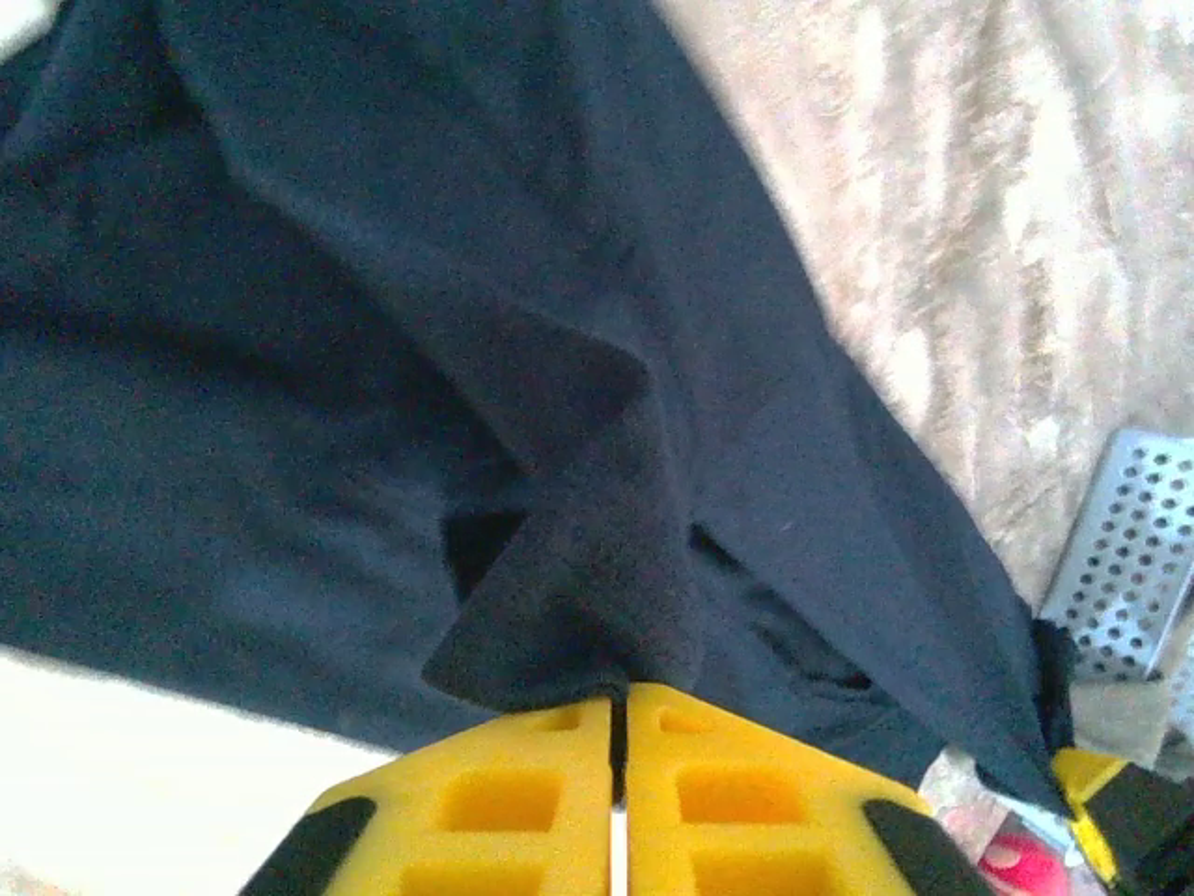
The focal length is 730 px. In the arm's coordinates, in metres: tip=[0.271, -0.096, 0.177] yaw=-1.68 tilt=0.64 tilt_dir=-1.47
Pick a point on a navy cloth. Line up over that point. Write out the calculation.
Navy cloth: pixel (562, 598)
Spot straight below the gripper: (566, 679)
Gap right in the picture ≈ 0.002 m
Gap up in the picture ≈ 0.011 m
Picture right, in the arm's axes = (cos(yaw), sin(yaw)) = (cos(-1.68), sin(-1.68)) = (-0.109, -0.994)
Picture up, in the arm's axes = (-sin(yaw), cos(yaw)) = (0.994, -0.109)
Move = gap right × picture right + gap up × picture up = 0.002 × (-0.109, -0.994) + 0.011 × (0.994, -0.109) = (0.011, -0.003) m
New position = tip + move = (0.271, -0.096) + (0.011, -0.003) = (0.282, -0.099) m
Distance to move = √(0.011² + (-0.003)²) = 0.011 m
Lined up already (within 0.02 m)? 0.011 < 0.02, so yes
